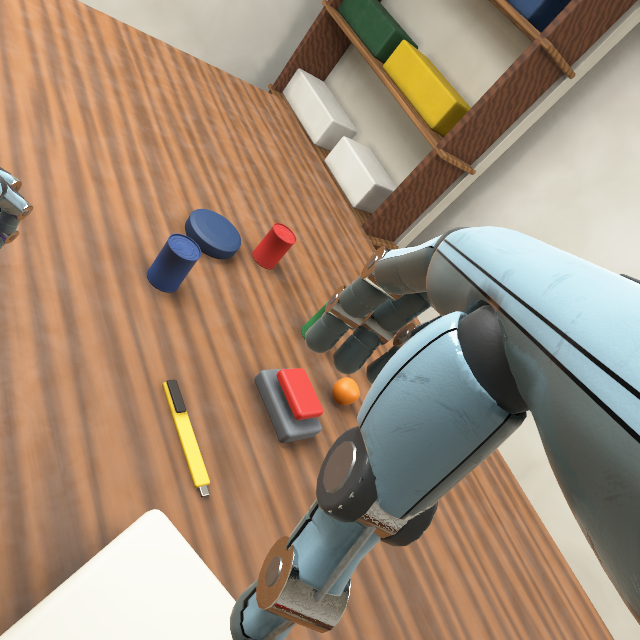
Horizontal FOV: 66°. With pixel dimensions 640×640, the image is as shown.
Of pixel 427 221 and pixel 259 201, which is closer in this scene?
pixel 259 201

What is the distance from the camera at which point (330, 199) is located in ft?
5.579

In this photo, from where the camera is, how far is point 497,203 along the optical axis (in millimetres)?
2800

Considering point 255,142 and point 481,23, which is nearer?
point 255,142

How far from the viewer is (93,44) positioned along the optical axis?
1.340 metres

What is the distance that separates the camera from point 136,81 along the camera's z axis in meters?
1.363

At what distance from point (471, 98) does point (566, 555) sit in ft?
7.912

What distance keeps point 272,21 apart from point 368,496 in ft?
11.936

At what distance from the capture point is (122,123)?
1196 millimetres

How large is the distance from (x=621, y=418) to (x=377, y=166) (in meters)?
3.065

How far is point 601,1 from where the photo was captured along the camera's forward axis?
202.9 centimetres

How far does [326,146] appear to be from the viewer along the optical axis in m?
3.151

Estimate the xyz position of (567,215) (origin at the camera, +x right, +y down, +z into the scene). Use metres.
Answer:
(1.274, -0.538, 2.541)

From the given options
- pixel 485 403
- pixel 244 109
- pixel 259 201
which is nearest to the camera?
pixel 485 403

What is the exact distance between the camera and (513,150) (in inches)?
108.14

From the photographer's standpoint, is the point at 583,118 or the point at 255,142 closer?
the point at 255,142

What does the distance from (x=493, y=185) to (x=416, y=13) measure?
3.642 feet

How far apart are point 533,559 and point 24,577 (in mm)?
1062

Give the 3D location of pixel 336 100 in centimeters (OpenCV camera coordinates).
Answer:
(11.0, -146.5, 329.5)

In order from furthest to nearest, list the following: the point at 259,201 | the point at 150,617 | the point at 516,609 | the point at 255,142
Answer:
the point at 255,142, the point at 259,201, the point at 516,609, the point at 150,617

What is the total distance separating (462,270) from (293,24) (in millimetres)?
3671

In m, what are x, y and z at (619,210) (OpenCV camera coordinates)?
(1.444, -0.528, 2.380)

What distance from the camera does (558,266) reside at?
99mm
